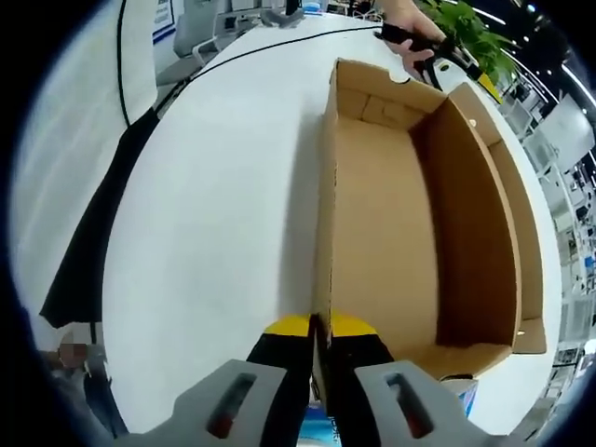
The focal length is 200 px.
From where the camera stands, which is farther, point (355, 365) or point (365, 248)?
point (365, 248)

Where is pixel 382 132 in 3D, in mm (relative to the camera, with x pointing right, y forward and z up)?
(96, 235, 129)

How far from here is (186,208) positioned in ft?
0.563

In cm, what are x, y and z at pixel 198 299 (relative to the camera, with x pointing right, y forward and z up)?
(-10.0, 14.5, -6.4)

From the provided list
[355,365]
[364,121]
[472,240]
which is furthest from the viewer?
[364,121]

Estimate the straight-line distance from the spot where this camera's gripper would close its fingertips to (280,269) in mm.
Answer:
56

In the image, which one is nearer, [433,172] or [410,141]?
[433,172]

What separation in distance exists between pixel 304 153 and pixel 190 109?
209 millimetres

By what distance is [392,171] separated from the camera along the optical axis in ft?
0.697

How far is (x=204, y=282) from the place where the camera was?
0.151 metres

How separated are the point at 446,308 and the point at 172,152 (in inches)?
14.75

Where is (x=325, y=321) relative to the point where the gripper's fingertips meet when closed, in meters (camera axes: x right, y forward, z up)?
(-0.004, -0.035, 0.007)

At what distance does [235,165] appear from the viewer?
0.195 meters

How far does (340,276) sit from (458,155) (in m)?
0.188

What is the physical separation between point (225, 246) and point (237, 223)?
0.023 meters

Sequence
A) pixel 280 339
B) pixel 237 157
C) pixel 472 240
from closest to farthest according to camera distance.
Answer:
pixel 280 339
pixel 472 240
pixel 237 157

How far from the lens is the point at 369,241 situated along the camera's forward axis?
0.179m

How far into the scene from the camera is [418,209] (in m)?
0.200

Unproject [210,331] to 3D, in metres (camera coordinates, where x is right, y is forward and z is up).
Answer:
(-0.088, 0.137, -0.091)

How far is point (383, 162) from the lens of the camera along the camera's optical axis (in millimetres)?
215

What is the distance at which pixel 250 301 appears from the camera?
152 mm

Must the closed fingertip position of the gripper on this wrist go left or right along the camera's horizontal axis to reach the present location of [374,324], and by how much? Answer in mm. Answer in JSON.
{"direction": "right", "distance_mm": 44}

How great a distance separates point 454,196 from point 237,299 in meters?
0.246

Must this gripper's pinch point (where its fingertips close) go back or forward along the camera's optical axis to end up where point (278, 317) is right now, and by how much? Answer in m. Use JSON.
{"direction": "forward", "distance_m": 0.023}

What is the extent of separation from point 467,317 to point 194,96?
487mm

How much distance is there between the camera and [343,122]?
0.760ft

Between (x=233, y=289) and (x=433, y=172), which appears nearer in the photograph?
(x=233, y=289)
